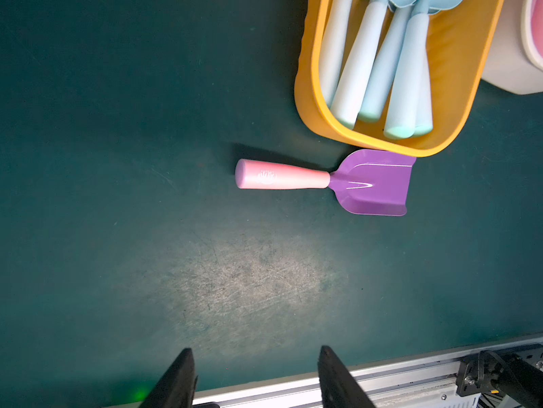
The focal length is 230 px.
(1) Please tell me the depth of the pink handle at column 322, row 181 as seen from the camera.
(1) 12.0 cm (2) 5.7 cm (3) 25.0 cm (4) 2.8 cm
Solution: (3)
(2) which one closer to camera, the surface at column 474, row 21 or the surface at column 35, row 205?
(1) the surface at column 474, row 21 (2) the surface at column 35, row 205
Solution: (2)
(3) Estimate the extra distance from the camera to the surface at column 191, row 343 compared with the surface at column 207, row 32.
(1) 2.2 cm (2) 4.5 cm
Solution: (2)
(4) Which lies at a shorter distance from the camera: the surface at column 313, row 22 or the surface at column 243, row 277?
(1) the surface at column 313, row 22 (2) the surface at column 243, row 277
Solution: (1)
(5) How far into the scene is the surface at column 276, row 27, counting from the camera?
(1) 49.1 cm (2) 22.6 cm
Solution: (2)
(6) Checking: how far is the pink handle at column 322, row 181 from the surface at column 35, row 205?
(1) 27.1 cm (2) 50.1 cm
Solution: (1)
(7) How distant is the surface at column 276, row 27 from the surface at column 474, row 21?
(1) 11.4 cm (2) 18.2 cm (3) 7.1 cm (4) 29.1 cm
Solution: (2)
